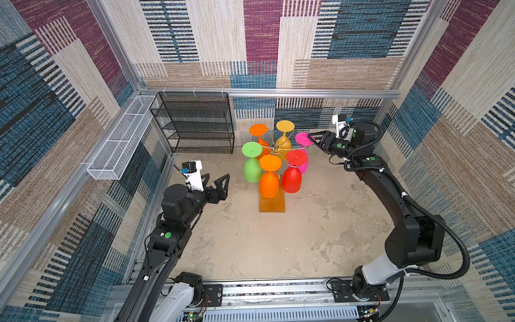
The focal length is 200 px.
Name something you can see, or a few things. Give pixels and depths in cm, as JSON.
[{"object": "yellow wine glass", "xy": [283, 145], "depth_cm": 90.1}, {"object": "red wine glass", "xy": [291, 175], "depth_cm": 77.7}, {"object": "orange wooden rack base", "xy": [277, 204], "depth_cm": 97.0}, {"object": "green wine glass", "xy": [252, 150], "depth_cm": 75.2}, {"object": "gold wire glass rack", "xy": [275, 146], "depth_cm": 77.7}, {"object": "black mesh shelf", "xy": [191, 122], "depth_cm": 112.6}]
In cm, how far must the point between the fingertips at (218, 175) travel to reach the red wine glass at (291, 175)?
27.6
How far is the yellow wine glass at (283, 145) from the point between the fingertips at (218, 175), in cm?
34.3
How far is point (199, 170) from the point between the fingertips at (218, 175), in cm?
10.8
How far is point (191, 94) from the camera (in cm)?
93.8
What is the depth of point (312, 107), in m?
1.080
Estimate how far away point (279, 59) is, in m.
0.879
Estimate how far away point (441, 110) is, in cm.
73.6
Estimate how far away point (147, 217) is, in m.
1.007
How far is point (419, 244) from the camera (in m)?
0.467
